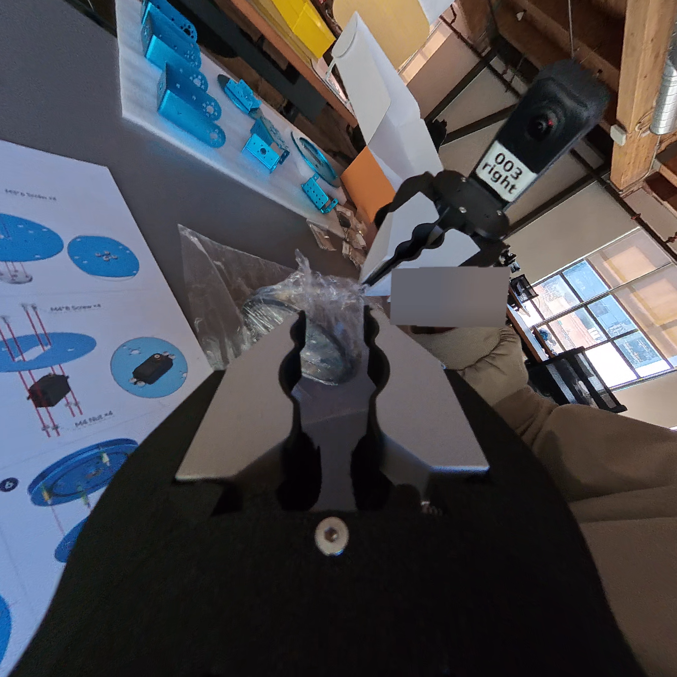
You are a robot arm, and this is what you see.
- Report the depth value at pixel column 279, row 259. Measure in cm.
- 32.3 centimeters
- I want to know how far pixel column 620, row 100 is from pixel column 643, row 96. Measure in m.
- 0.199 meters
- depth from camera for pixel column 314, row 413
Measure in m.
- 0.247 meters
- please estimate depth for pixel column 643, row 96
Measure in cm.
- 323.6 centimeters
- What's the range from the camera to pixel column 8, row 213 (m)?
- 0.157 meters
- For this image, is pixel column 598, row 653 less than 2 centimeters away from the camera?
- no
